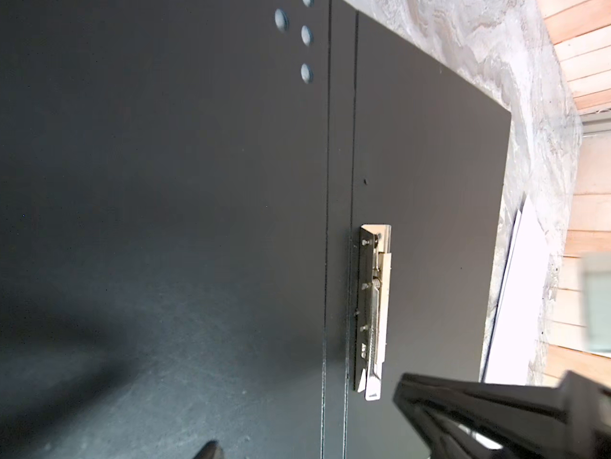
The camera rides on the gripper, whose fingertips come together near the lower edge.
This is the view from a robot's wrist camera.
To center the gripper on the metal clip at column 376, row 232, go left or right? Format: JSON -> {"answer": "right"}
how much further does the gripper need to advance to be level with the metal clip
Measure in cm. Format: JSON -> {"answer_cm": 12.2}
